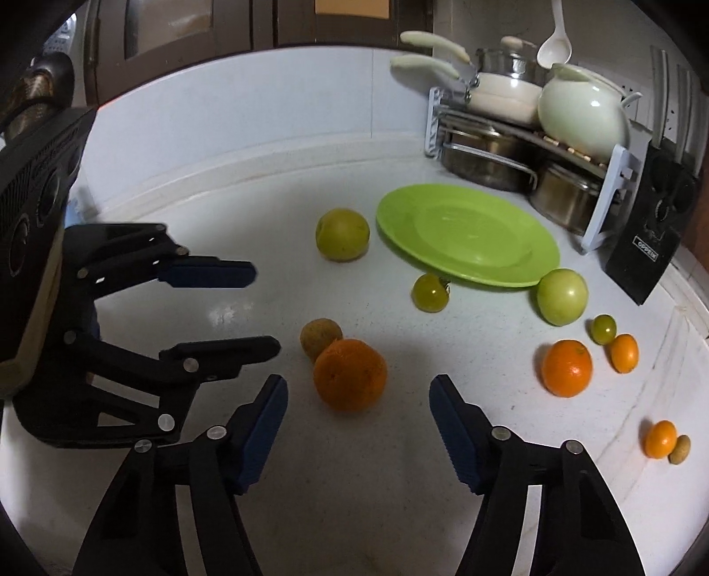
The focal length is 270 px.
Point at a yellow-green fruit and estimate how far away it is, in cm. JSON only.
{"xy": [342, 234], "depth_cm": 22.8}
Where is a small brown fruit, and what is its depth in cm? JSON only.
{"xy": [319, 338], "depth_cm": 16.7}
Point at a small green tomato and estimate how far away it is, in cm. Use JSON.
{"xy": [430, 293], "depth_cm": 19.7}
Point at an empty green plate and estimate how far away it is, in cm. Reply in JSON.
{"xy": [465, 234], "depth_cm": 28.7}
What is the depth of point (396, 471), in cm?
12.7
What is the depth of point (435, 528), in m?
0.102
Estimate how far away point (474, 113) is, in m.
0.361
